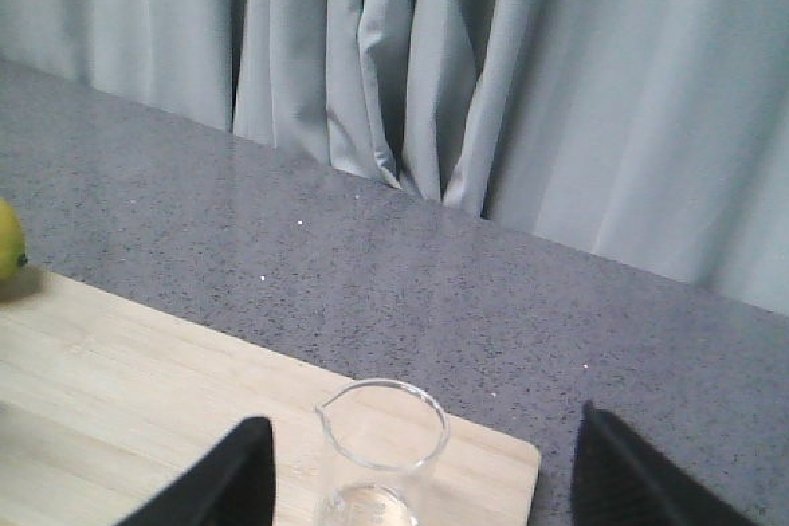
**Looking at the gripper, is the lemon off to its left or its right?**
left

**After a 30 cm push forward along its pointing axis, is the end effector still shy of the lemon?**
No.

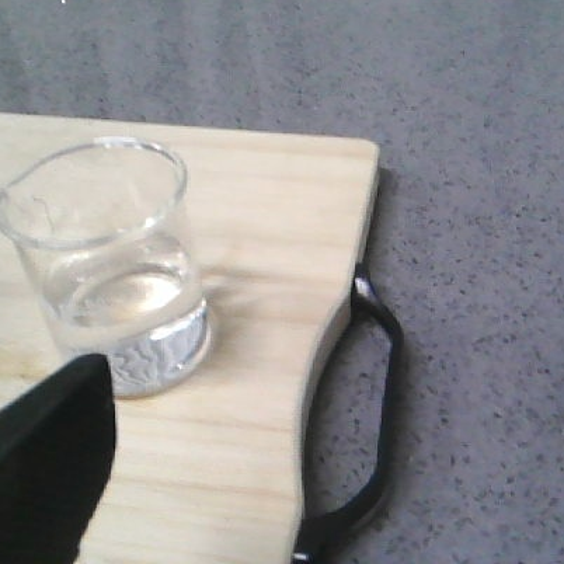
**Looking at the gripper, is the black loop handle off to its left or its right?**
left

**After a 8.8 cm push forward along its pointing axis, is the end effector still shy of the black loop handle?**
No.

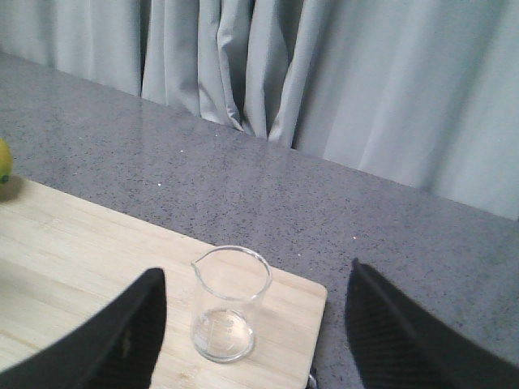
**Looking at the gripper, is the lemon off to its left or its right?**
left

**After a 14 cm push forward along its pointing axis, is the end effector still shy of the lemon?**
Yes.

